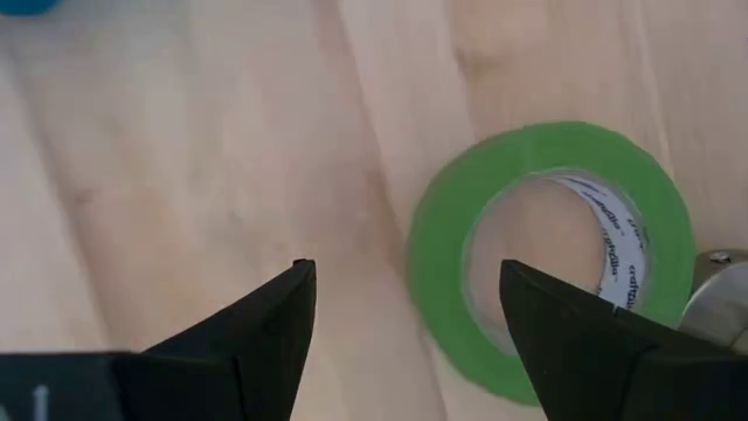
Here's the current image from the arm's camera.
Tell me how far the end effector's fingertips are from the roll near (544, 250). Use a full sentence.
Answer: From the fingertips, the distance to the roll near (544, 250) comes to 101mm.
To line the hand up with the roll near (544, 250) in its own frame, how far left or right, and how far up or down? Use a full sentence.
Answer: The sideways and vertical offset from the gripper's axis to the roll near (544, 250) is 70mm right and 23mm down.
